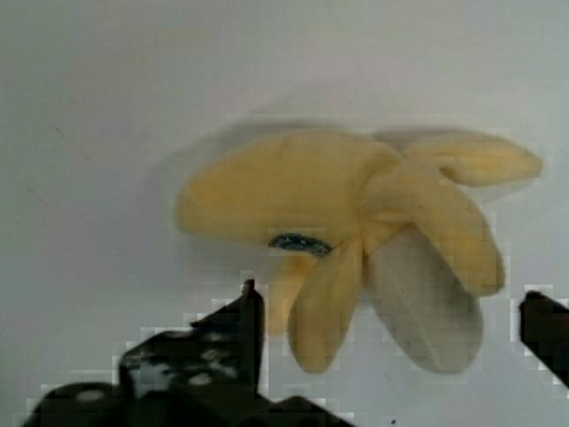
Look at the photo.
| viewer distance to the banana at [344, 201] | 176 mm |
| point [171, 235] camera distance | 202 mm |
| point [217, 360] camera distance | 112 mm |
